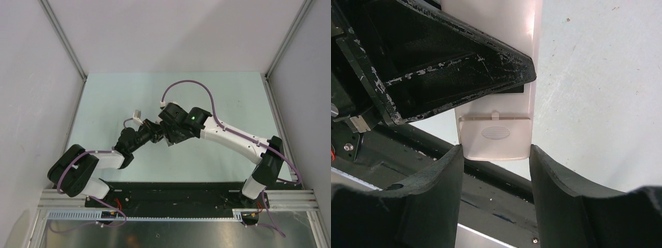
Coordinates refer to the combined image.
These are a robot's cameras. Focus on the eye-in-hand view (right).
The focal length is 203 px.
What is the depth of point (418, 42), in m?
0.101
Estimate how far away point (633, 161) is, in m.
0.331
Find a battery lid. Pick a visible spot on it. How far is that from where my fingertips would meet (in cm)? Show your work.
Where the fingertips would meet: pixel (497, 148), depth ~ 14.9 cm
Battery lid: pixel (495, 137), depth ~ 13.8 cm
Ahead = object depth - fingertip depth = 13.8 - 14.9 = -1.1 cm
Right of the fingertips ~ -0.1 cm
Down from the fingertips ~ -0.8 cm
Distance = sqrt(ahead**2 + right**2 + down**2) = sqrt((-1.1)**2 + (-0.1)**2 + (-0.8)**2) = 1.4 cm
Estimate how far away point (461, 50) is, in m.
0.104
